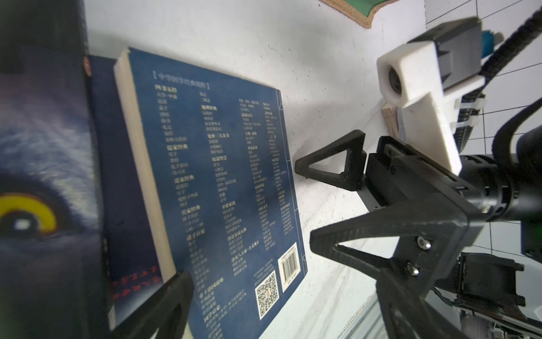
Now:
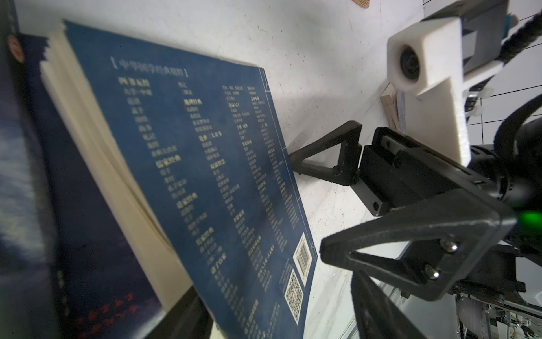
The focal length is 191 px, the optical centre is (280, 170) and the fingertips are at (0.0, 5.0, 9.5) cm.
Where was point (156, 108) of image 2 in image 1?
[178, 108]
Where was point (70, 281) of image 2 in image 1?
[110, 249]
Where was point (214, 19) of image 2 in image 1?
[232, 40]
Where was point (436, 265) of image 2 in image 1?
[415, 262]
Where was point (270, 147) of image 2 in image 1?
[275, 156]
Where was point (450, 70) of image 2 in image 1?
[430, 86]
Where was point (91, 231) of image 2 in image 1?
[127, 210]
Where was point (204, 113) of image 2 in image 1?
[216, 117]
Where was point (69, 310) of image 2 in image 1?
[109, 272]
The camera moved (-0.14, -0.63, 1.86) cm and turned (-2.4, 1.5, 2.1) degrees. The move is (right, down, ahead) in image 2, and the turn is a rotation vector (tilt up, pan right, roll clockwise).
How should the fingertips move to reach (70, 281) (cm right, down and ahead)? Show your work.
Same point in image 1: (110, 249)
Lens distortion: small
With the camera's turn undone = (110, 249) rotated by (2.4, -1.5, -2.1) degrees = (107, 248)
Parallax in x = 107 - 70 = 37 px
Pixels from centre = 107 - 280 = -173 px
Depth = (focal length * move right - pixels from centre * move ahead) / parallax = (191 * (-0.14) - (-173) * 1.86) / 37 = (-26.74 - (-321.78)) / 37 = 295.04 / 37 = 8.0 cm
Right of the camera: about -8.8 cm
Down from the camera: about 4.3 cm
Offset = (right, down, depth) - fingertips = (-8.8, 4.3, 8.0) - (0.0, 5.0, 9.5) = (-8.8, -0.7, -1.5) cm
Would closing now pinch that exact spot? no
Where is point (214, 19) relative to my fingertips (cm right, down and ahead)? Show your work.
Same point in image 1: (232, 40)
Lens distortion: small
With the camera's turn undone = (232, 40) rotated by (2.4, -1.5, -2.1) degrees = (220, 29)
Parallax in y = 29 - 19 = 10 px
Pixels from centre = 29 - 170 = -141 px
Depth = (focal length * move down - pixels from centre * move ahead) / parallax = (191 * (-0.63) - (-141) * 1.86) / 10 = (-120.33 - (-262.26)) / 10 = 141.93 / 10 = 14.2 cm
Right of the camera: about -4.9 cm
Down from the camera: about -10.6 cm
Offset = (right, down, depth) - fingertips = (-4.9, -10.6, 14.2) - (0.0, 5.0, 9.5) = (-4.9, -15.6, 4.7) cm
Would closing now pinch that exact spot? no
